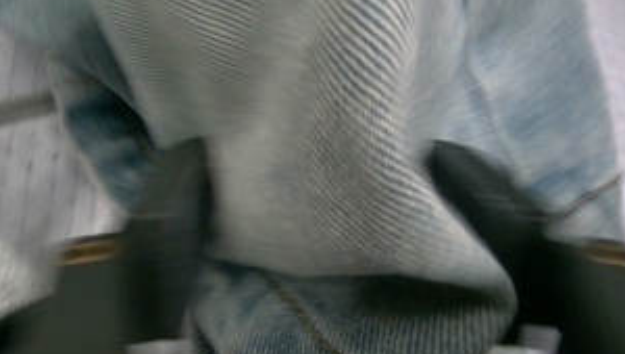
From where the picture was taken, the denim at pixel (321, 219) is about 8.2 cm away.
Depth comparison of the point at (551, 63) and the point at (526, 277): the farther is the point at (551, 63).
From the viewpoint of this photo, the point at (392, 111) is 7.5 cm away.
